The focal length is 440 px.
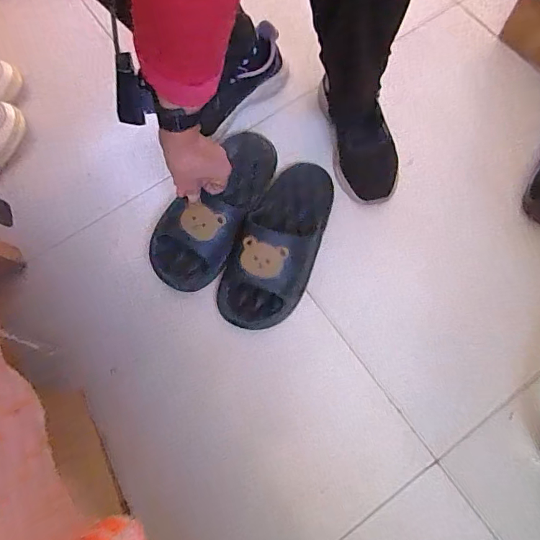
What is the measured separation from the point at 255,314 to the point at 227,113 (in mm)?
361

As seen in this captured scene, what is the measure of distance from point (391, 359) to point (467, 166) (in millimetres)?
429

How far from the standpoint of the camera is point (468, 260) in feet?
2.53

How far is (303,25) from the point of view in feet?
2.62

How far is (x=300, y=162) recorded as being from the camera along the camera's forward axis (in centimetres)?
74.5

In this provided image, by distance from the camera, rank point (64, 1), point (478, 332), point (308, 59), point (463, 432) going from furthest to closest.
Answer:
point (64, 1)
point (308, 59)
point (478, 332)
point (463, 432)

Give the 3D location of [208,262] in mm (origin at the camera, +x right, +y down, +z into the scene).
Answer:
(-92, -12, 656)

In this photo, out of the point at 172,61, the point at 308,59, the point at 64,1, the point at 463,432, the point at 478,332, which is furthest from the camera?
the point at 64,1

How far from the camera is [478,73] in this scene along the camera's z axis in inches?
33.33

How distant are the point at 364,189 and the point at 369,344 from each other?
0.25 meters

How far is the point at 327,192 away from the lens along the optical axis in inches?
28.53

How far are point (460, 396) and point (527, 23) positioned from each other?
0.65 meters

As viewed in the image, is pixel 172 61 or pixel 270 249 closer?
pixel 172 61

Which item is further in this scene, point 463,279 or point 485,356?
point 463,279

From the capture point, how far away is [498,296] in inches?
28.09

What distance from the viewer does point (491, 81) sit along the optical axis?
2.716ft

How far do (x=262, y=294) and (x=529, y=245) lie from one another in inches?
17.96

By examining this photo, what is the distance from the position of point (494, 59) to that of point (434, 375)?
601 mm

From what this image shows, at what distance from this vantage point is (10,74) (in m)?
0.77

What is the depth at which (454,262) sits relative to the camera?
766 mm

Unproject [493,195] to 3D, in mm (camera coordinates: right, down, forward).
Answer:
(405, -136, 797)

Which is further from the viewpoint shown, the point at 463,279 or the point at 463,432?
the point at 463,279

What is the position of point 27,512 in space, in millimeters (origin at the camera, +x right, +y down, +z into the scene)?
(-95, 94, 171)
